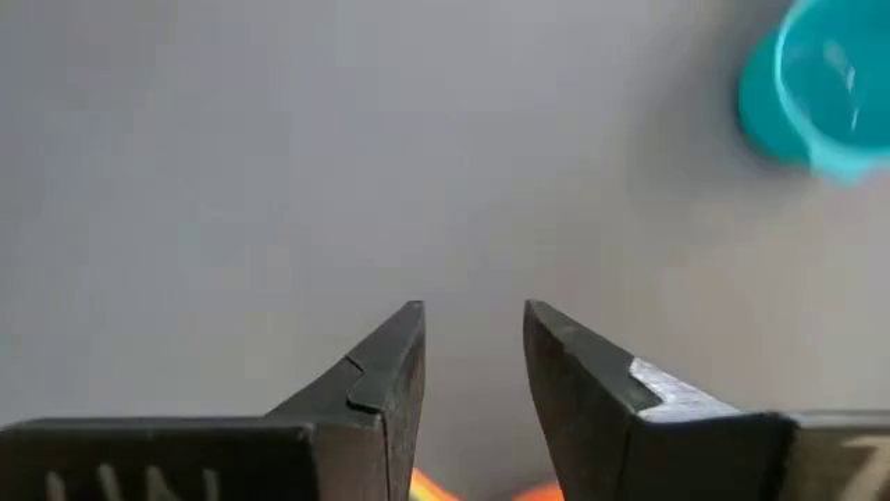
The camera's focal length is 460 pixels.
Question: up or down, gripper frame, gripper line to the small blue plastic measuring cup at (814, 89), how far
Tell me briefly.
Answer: Should be 0.054 m up.

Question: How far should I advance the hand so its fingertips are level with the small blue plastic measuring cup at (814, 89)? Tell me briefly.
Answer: Around 0.099 m to go.

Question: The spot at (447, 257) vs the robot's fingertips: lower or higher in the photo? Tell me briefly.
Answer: The spot at (447, 257) is higher in the photo.

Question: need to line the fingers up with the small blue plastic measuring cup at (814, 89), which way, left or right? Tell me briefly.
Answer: Confirmed: right.

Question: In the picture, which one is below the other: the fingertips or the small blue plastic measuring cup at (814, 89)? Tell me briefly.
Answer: The fingertips appear below the small blue plastic measuring cup at (814, 89) in the picture.

